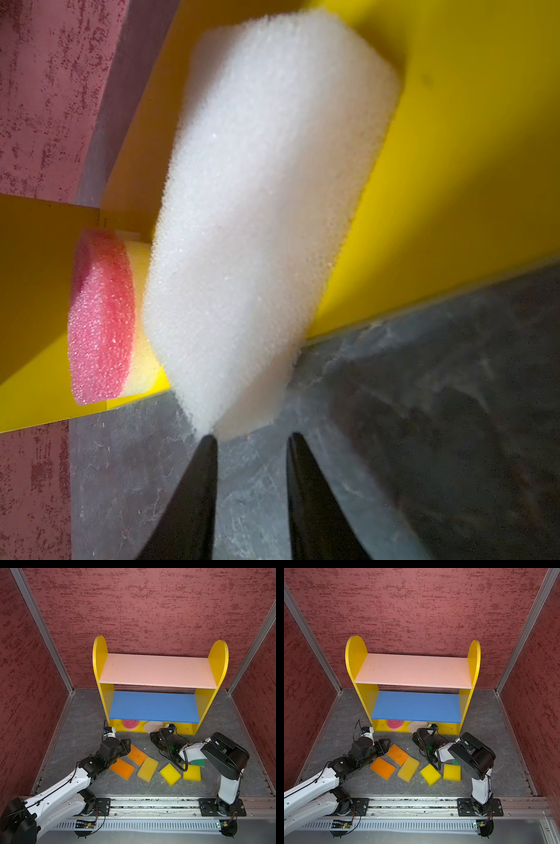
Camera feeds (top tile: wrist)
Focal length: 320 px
The gap from the gripper tips to the off-white sponge near <255, 194> is around 7.1 centimeters.
